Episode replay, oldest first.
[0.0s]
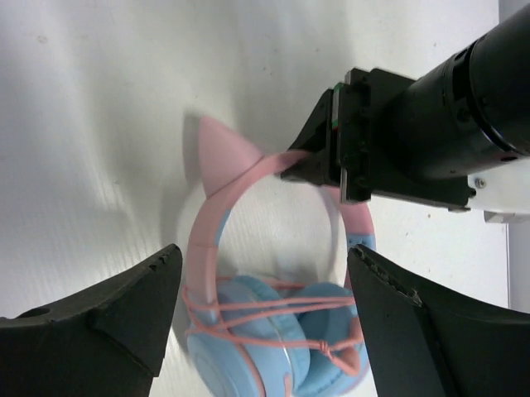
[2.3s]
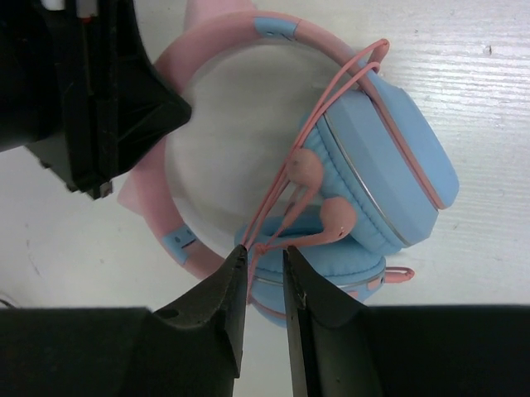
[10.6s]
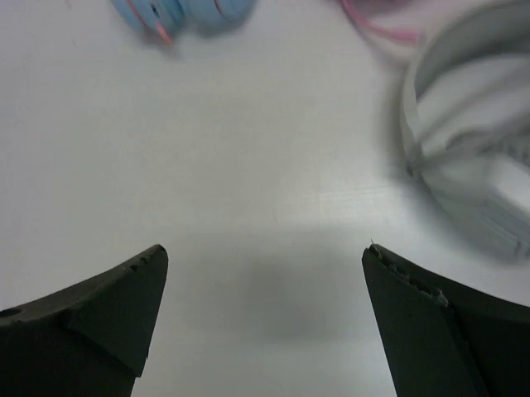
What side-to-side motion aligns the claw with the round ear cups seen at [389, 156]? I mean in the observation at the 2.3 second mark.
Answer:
Right: 0.056 m
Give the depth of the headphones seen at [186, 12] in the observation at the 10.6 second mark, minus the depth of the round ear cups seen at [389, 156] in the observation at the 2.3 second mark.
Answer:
0.176 m
